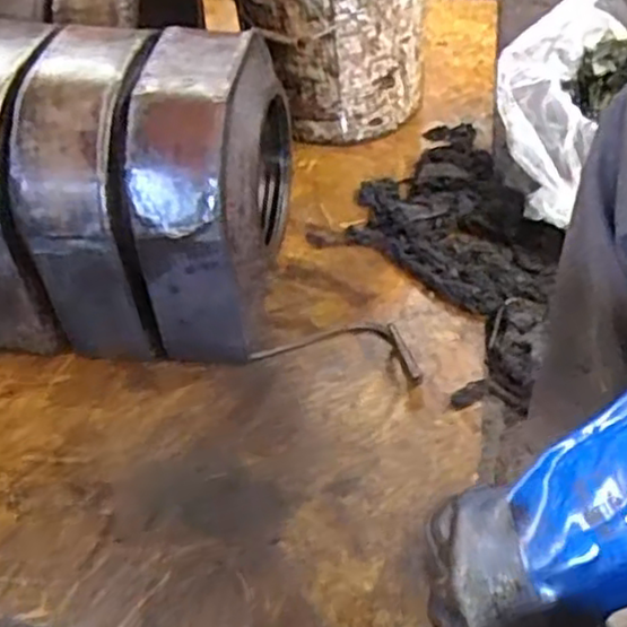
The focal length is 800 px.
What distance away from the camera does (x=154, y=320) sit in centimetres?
90.7

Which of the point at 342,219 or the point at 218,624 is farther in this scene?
the point at 342,219

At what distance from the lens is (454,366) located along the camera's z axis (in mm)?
930

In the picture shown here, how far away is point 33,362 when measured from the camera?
969 millimetres

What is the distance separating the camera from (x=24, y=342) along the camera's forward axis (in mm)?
966

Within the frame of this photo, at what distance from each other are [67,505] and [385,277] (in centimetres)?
46.4

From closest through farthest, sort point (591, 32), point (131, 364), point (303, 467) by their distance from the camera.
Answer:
point (303, 467), point (131, 364), point (591, 32)

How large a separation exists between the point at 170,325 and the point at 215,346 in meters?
0.06

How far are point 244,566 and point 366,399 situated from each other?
0.23 m

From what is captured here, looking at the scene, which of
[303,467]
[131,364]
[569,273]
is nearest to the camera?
[569,273]

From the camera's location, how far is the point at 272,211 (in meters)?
1.00

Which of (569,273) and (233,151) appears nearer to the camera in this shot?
(569,273)

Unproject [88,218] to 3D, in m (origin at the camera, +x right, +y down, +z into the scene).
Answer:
(-0.210, -0.090, 0.804)

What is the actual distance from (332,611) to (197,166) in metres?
0.44

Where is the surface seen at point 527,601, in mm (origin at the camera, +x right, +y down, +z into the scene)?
(112, 151, 407)

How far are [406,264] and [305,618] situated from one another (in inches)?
18.57

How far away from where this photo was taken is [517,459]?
832mm

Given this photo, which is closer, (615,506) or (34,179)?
(615,506)

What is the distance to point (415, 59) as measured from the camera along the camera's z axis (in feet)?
3.90

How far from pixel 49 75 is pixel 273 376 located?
1.271 ft

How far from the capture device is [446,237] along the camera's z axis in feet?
3.45

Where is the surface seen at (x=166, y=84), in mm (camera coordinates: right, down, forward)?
(-138, -222, 805)

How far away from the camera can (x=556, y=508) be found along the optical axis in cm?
41.0
